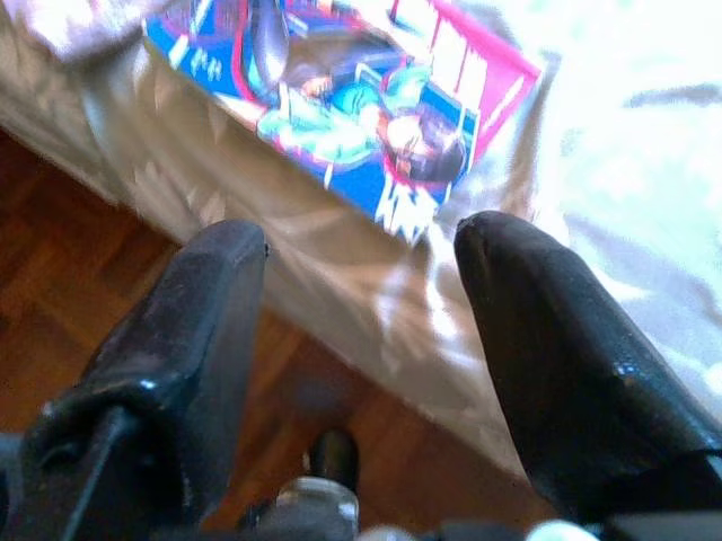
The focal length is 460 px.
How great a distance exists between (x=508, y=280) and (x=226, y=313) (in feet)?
0.15

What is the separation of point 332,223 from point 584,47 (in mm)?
204

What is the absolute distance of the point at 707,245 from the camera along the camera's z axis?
275 mm

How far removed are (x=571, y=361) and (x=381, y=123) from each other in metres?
0.23

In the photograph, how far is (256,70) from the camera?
271mm

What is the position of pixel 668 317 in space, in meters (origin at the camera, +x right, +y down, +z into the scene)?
(0.183, 0.031, 0.267)

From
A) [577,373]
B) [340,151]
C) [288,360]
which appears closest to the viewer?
[577,373]

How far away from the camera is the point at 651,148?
28.6cm

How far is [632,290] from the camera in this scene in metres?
0.27

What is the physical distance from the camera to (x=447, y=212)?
0.28m

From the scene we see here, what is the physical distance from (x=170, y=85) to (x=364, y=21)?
12.7cm

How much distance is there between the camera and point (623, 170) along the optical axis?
28.3 cm

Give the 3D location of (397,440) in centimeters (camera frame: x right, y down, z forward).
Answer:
(5.4, 25.3, 65.4)

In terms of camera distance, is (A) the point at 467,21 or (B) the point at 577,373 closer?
(B) the point at 577,373

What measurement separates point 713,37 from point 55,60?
436 millimetres

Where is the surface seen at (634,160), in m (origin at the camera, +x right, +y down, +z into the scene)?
(0.173, -0.066, 0.285)

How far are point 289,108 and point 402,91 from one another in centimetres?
6.9

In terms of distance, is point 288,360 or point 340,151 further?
point 288,360

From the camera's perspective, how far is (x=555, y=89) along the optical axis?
0.29 metres

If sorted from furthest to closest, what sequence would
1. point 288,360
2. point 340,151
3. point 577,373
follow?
point 288,360
point 340,151
point 577,373

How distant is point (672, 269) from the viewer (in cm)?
27.2

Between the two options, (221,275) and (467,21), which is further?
(467,21)

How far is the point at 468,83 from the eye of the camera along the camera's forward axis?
0.28m
